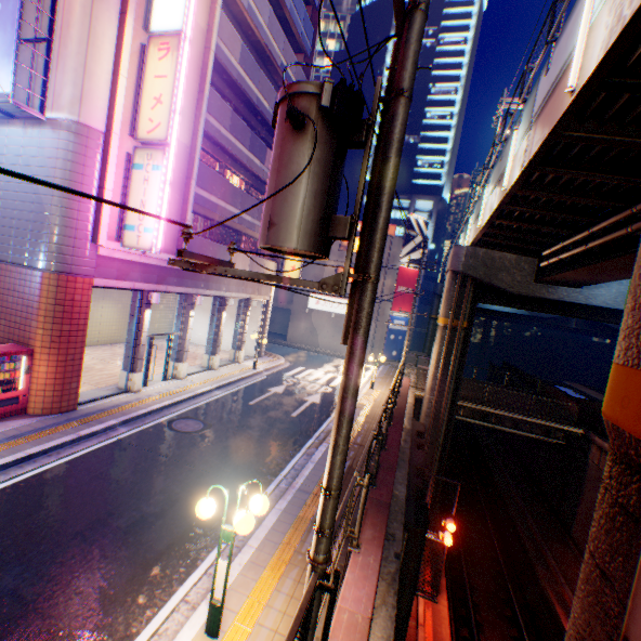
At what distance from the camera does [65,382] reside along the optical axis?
1105 cm

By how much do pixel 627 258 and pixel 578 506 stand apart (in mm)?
16076

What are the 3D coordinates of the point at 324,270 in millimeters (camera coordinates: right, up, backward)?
(361, 4970, -34135)

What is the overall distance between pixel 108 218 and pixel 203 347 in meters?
15.4

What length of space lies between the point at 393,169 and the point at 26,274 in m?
12.2

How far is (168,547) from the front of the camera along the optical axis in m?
6.83

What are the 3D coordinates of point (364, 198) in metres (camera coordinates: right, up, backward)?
(7.67, 21.37, -60.74)

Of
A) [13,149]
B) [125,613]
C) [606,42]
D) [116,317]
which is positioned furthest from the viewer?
[116,317]

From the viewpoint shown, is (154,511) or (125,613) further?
(154,511)

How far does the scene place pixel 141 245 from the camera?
37.6ft

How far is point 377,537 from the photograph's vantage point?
6375mm

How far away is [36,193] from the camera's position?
1041 cm

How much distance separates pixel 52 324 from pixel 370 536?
10830mm

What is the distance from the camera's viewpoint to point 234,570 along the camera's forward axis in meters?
6.33

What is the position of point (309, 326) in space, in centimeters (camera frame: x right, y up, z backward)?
(-115, -59, -3468)

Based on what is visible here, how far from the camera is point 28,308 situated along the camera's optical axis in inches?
417

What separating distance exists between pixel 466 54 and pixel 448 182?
66.5 ft

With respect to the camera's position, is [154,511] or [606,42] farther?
[154,511]

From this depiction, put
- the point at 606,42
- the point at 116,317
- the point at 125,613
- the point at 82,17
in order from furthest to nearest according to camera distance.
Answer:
1. the point at 116,317
2. the point at 82,17
3. the point at 125,613
4. the point at 606,42

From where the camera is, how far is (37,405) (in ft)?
35.2

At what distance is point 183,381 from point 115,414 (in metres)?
4.81

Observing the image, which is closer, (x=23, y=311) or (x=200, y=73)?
(x=23, y=311)

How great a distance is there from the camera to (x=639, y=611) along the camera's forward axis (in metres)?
1.30
